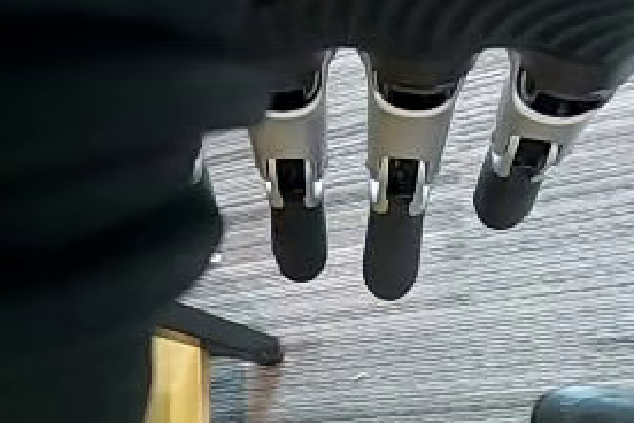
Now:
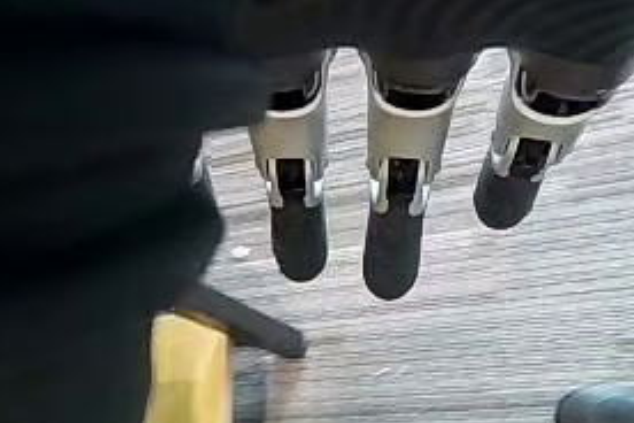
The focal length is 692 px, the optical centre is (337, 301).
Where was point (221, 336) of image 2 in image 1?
[194, 348]
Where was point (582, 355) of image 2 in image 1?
[556, 355]
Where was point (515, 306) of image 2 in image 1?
[489, 308]
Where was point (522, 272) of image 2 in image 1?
[495, 274]
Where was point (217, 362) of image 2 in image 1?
[192, 372]
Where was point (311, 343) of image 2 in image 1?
[288, 348]
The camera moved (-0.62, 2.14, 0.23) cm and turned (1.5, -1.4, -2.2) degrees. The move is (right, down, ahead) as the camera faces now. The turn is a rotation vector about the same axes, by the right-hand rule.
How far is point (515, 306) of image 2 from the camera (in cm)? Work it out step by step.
In image 1: (489, 308)
Lens distortion: small
Corrected for the turn = (489, 308) rotated by (-1.5, 1.4, 2.2) degrees = (506, 332)
Shift in y = 332 − 306 = 26 px
Pixels from centre = 332 − 301 = 31 px
Depth = (focal length × move down − pixels from centre × move ahead) ÷ shift = (692 × 2.14 − 31 × 0.23) ÷ 26 = (1480.88 − 7.13) ÷ 26 = 1473.75 ÷ 26 = 56.7 cm
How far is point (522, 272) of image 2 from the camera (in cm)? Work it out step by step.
In image 1: (495, 274)
Lens distortion: small
Corrected for the turn = (495, 274) rotated by (-1.5, 1.4, 2.2) degrees = (513, 298)
Shift in y = 298 − 272 = 26 px
Pixels from centre = 298 − 301 = -3 px
Depth = (focal length × move down − pixels from centre × move ahead) ÷ shift = (692 × 2.14 − (-3) × 0.23) ÷ 26 = (1480.88 − (-0.69)) ÷ 26 = 1481.57 ÷ 26 = 57.0 cm
